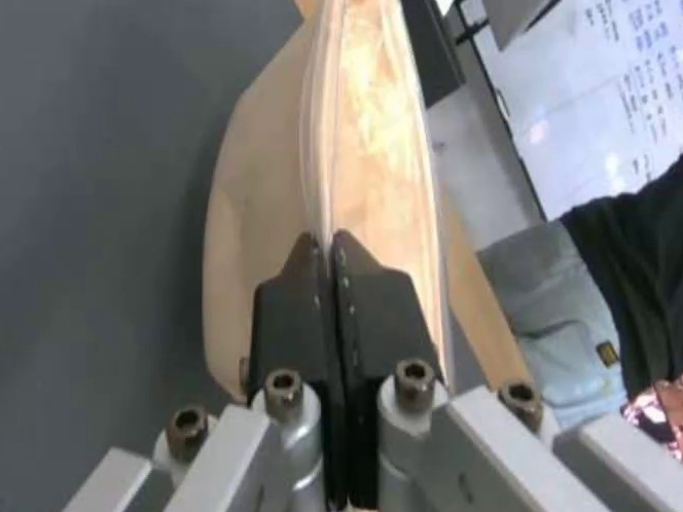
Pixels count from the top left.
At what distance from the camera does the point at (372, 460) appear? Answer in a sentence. By my estimate, the point at (372, 460) is 4.2 inches from the camera.
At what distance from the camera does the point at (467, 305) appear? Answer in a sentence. By my estimate, the point at (467, 305) is 26.9 inches from the camera.
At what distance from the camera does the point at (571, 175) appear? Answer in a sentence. By my estimate, the point at (571, 175) is 111.8 inches from the camera.
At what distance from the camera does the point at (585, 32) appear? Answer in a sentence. By my estimate, the point at (585, 32) is 97.3 inches from the camera.
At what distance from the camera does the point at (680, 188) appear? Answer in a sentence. By my estimate, the point at (680, 188) is 46.2 inches from the camera.
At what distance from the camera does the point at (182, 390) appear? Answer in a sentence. By my estimate, the point at (182, 390) is 7.2 inches from the camera.
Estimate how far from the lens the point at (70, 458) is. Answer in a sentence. From where the picture was taken, the point at (70, 458) is about 5.3 inches away.
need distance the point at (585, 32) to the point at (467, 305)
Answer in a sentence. Measured point to point, the point at (585, 32) and the point at (467, 305) are 86.8 inches apart.
